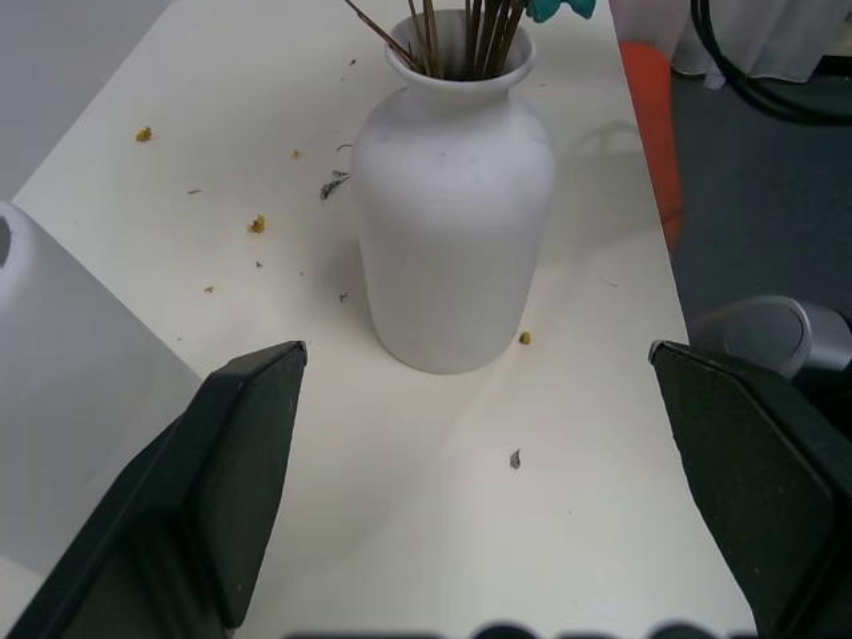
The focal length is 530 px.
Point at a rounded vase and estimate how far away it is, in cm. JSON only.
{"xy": [453, 200], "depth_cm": 16.4}
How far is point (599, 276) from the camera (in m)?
0.275
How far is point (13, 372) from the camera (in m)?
0.100
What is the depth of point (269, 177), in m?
0.317
